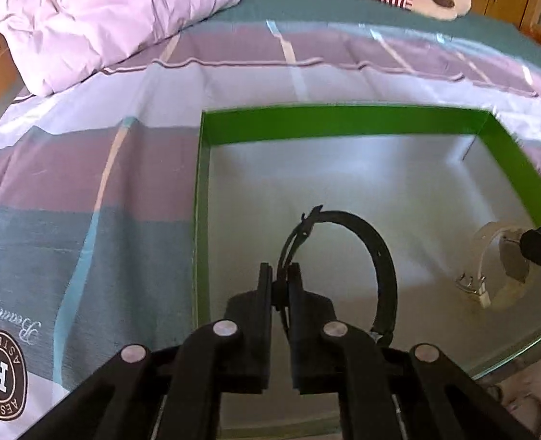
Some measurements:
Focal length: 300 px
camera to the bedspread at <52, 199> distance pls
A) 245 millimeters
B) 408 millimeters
A
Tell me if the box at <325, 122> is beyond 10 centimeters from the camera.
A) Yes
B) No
A
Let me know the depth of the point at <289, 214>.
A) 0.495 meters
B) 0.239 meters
B
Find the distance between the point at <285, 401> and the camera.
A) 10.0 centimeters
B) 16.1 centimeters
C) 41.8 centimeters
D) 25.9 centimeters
B
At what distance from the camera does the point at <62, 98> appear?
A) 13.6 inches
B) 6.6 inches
A
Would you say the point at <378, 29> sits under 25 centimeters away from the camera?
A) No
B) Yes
A
